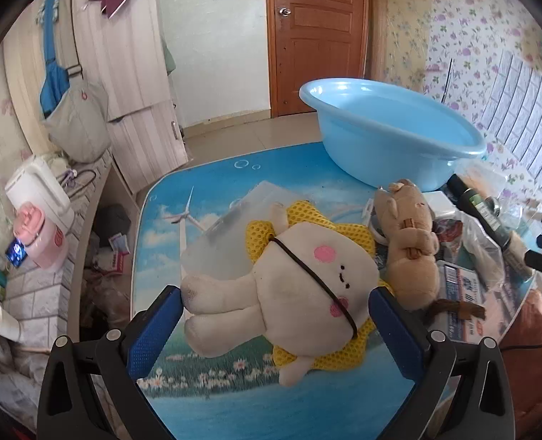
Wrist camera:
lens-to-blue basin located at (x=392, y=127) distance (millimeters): 152
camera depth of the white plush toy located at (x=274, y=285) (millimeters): 109
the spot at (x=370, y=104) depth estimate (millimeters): 314
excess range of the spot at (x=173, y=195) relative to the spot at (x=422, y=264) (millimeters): 132
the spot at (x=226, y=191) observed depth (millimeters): 255
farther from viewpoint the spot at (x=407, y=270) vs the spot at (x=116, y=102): spot at (x=116, y=102)
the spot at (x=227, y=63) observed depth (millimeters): 1213
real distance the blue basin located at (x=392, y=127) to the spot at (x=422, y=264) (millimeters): 111
